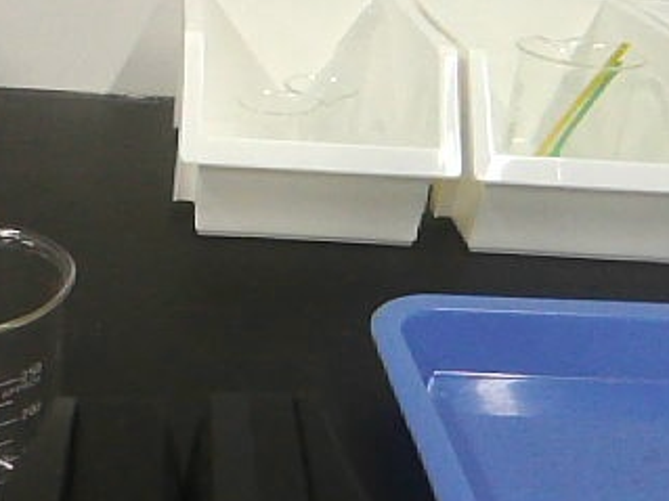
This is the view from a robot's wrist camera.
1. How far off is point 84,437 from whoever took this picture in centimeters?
about 10.2 cm
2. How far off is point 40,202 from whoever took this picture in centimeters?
about 61.2 cm
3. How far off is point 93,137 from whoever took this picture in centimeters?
about 72.0 cm
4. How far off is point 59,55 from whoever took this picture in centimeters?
about 80.1 cm
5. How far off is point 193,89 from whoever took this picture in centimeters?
about 55.9 cm
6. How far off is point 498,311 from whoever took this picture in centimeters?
about 48.6 cm
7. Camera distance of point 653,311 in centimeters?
about 50.5 cm
